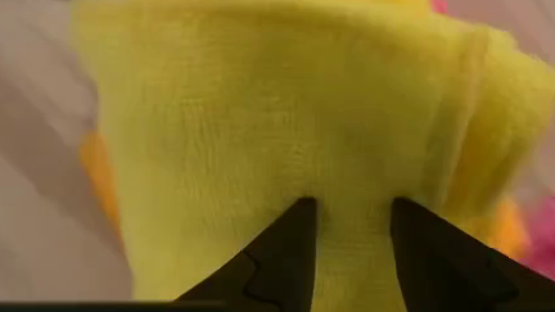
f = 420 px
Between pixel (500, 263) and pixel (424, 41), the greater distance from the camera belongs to pixel (424, 41).
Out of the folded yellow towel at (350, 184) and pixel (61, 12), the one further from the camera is pixel (61, 12).
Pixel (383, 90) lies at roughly 3.9 in from the camera.
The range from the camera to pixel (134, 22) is 4.3 in.
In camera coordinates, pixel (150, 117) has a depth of 4.4 in.
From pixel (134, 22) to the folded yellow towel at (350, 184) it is 2.7 in.
